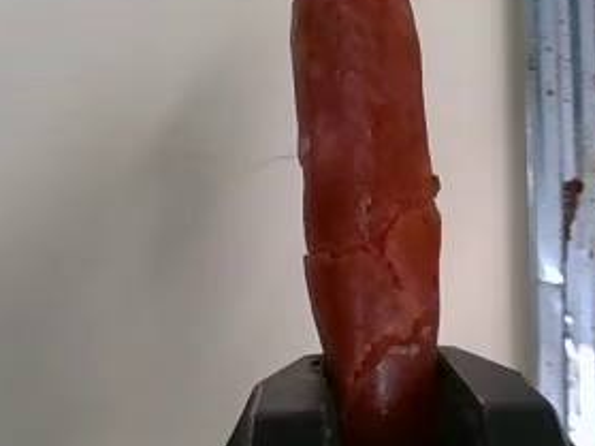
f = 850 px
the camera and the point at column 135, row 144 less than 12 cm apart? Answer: No.
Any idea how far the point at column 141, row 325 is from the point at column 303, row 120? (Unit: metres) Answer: 0.10 m.
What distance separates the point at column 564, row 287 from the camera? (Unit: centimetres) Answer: 19 cm.
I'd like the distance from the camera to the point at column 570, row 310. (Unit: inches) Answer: 8 in.
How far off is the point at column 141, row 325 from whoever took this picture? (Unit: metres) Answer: 0.18 m.
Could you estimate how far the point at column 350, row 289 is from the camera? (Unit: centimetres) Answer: 9 cm.
